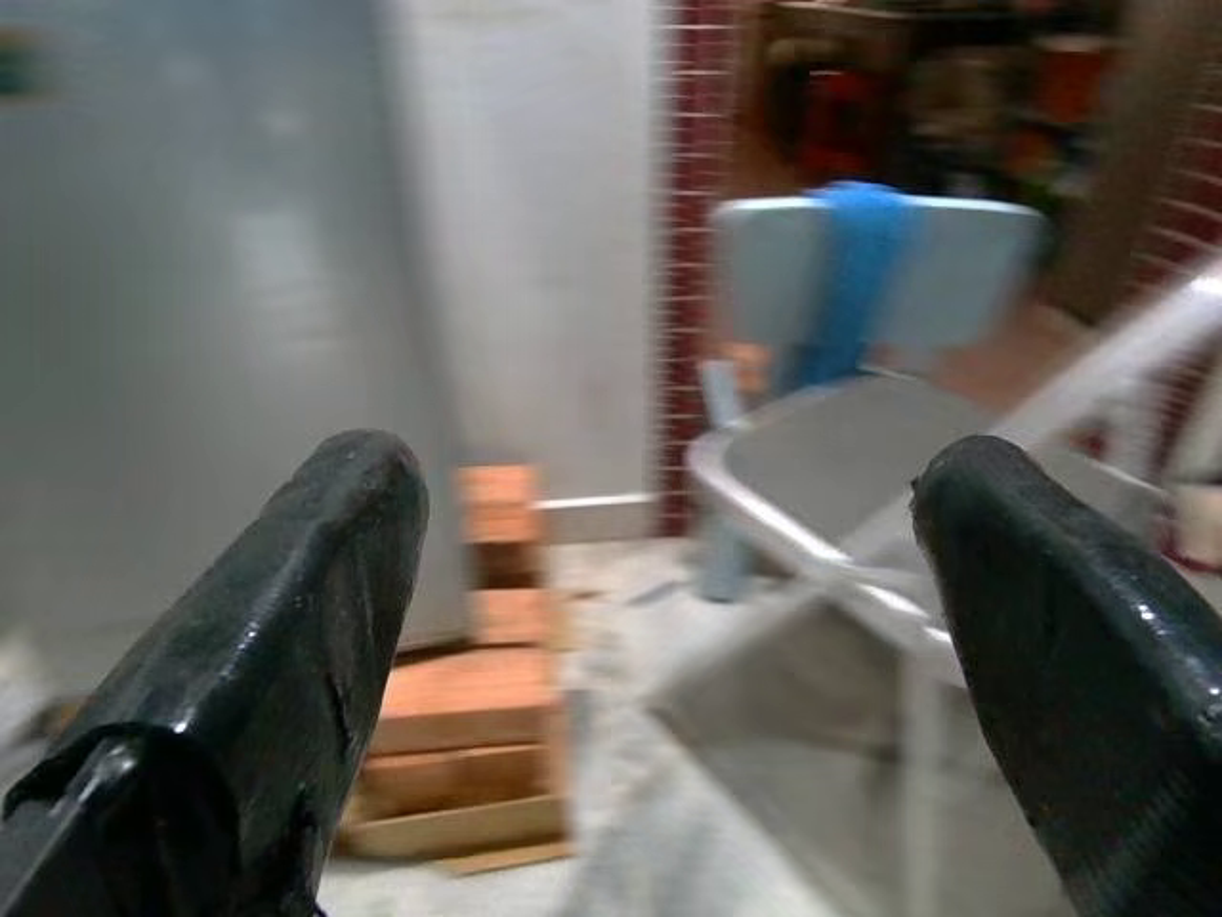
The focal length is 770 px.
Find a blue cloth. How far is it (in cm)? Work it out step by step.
Pixel: (871, 214)
Edges: (842, 378), (865, 184)
Apparent size = √((865 − 842)² + (378 − 184)²) = 195 px
Actual size ≈ 23.6 cm
Depth = focal length × actual size ÷ apparent size = 770 × 23.6 ÷ 195 = 93.2 cm
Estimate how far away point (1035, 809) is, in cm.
7.5
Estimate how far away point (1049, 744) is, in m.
0.07
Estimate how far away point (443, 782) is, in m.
0.87
